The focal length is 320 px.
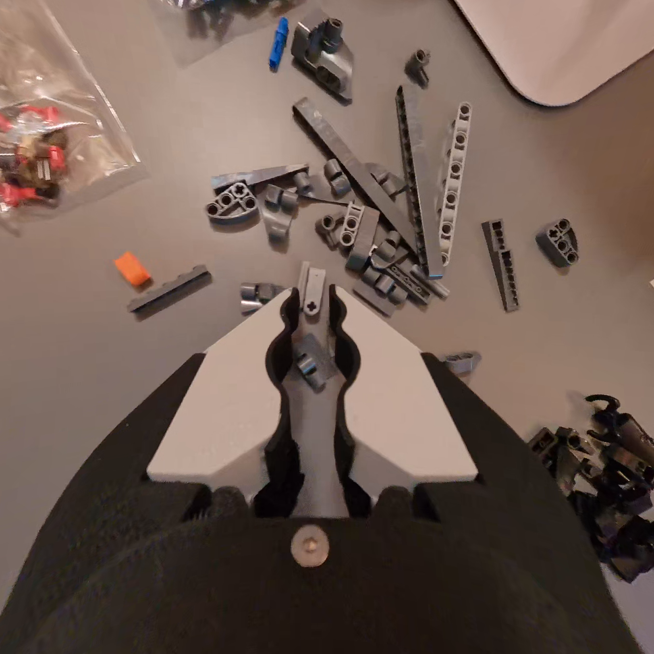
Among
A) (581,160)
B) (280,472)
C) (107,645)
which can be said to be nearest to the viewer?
(107,645)

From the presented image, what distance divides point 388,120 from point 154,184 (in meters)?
0.125

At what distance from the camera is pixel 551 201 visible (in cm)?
18.2

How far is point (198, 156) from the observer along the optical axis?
6.26 inches

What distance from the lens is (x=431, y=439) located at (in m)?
0.072

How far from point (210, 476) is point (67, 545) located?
0.076ft

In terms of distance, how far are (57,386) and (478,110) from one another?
257mm

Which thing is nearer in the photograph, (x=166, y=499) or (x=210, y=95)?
(x=166, y=499)

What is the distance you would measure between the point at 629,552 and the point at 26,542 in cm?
28.7

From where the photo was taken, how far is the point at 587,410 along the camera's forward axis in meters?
0.181

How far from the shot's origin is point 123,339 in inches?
5.98

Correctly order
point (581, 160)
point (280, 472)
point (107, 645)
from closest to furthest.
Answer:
point (107, 645) → point (280, 472) → point (581, 160)

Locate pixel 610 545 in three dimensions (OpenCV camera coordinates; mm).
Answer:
(142, 109, 172)

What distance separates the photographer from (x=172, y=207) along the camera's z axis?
15.7 cm

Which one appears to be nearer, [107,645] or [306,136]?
[107,645]

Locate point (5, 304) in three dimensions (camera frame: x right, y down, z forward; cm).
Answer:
(-15.0, -1.1, 14.5)

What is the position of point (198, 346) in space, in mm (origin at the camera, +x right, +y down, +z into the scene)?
(-63, 9, 156)

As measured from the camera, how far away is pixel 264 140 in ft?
0.536

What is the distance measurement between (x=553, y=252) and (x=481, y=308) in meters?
0.048

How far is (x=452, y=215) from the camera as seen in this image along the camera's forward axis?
16.8 cm

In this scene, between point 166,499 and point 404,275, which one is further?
point 404,275

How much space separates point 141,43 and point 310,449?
220mm

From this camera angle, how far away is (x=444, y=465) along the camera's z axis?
6.7cm
